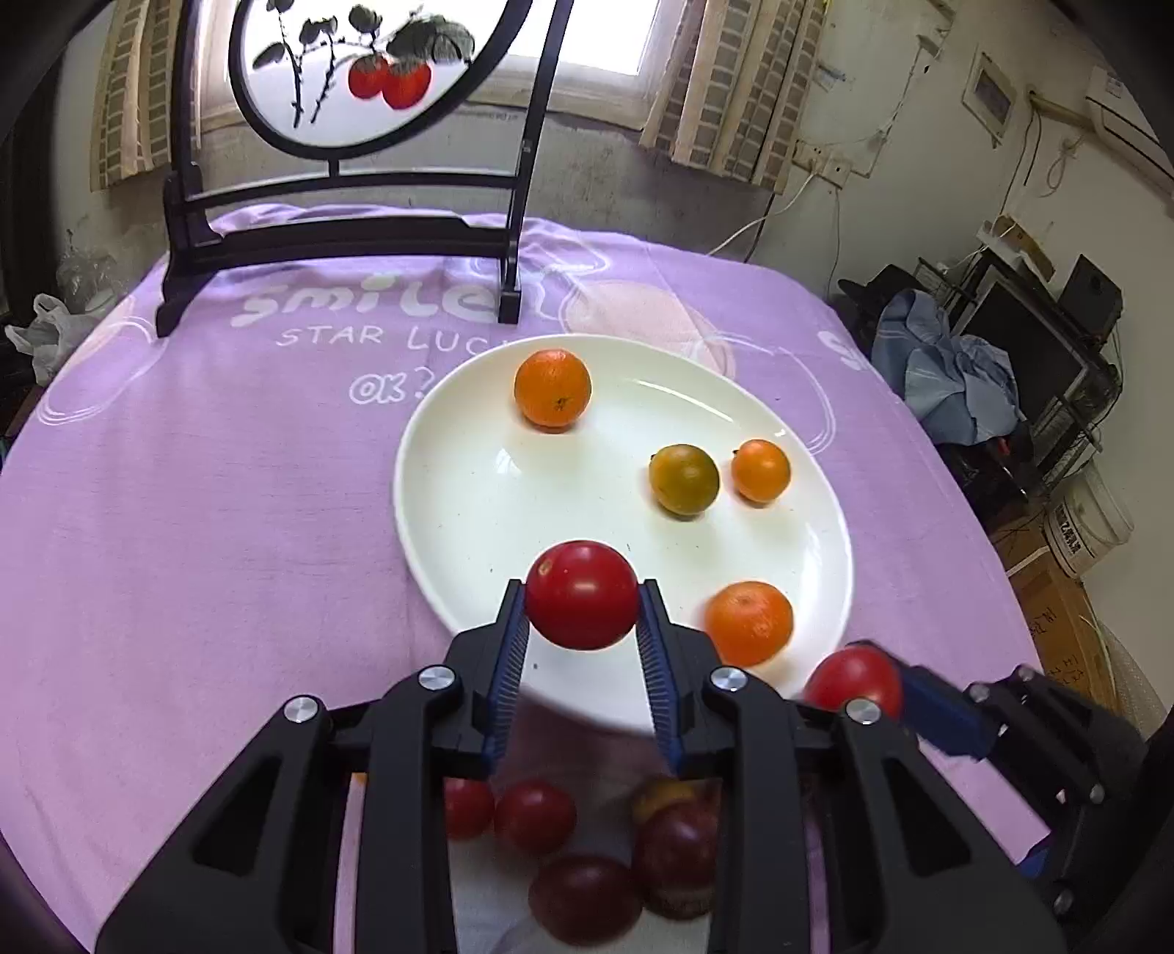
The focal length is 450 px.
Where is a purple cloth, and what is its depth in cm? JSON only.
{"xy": [202, 561], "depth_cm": 16.9}
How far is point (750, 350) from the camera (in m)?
0.394
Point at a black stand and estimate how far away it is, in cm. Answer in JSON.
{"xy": [344, 240], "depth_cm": 33.0}
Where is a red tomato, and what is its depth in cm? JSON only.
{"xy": [580, 588], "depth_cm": 10.6}
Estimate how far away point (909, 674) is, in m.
0.095
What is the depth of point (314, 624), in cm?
17.2
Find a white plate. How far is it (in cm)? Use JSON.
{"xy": [486, 492], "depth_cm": 23.5}
